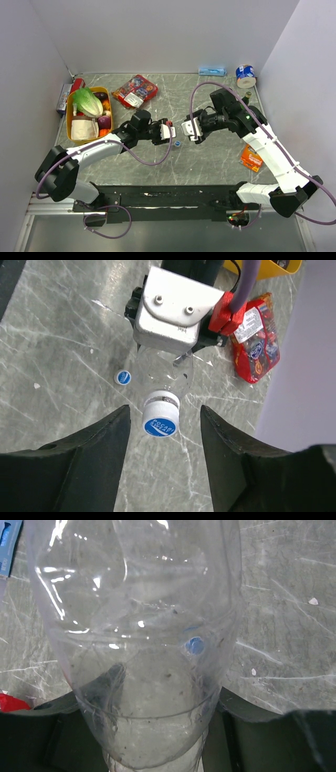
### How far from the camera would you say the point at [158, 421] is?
156 mm

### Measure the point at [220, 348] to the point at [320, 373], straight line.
315 mm

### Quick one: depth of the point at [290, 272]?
484 mm

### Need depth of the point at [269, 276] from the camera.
513 mm

